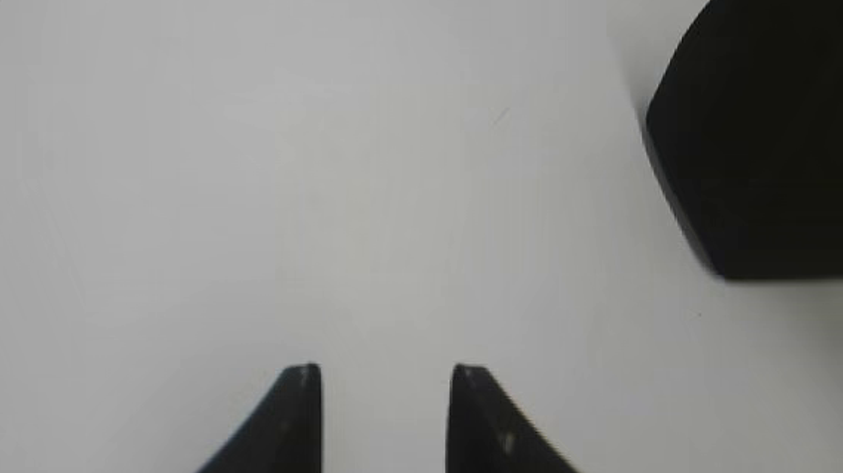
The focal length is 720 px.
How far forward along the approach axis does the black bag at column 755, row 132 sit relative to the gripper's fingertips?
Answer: 26.3 cm
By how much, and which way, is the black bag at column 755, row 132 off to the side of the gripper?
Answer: 18.9 cm to the right
